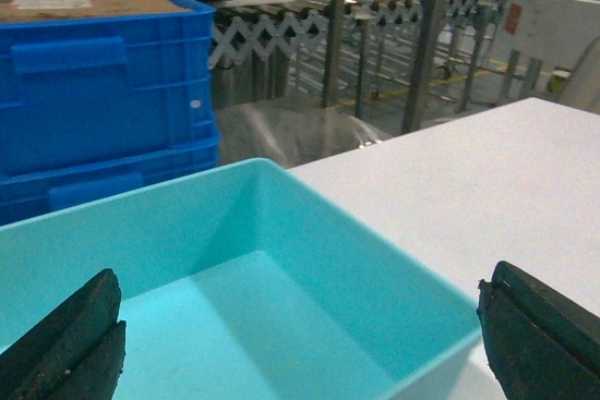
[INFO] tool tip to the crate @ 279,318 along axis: 0.183 m
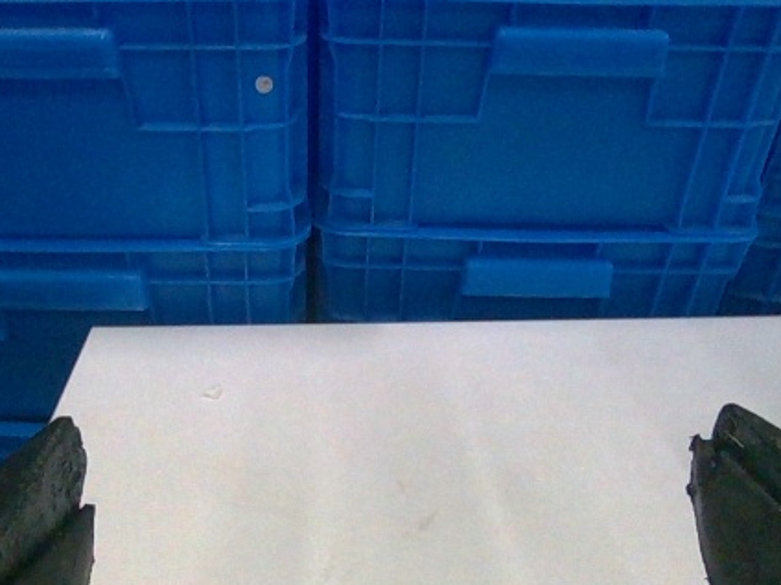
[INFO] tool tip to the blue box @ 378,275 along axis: 0.386 m
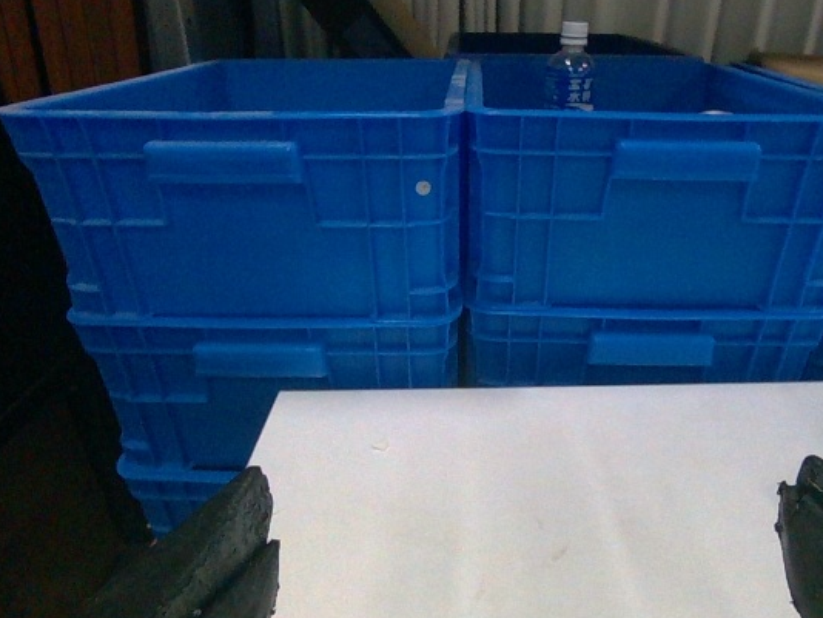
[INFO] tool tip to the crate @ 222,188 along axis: 0.356 m
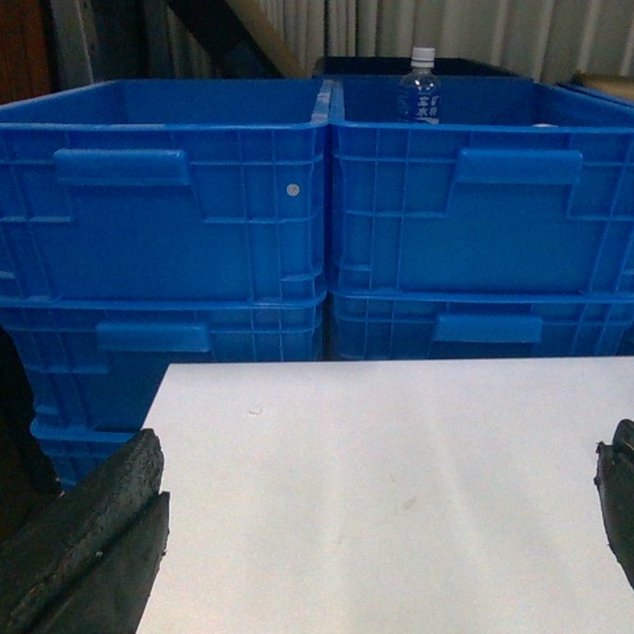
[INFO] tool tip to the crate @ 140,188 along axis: 0.356 m
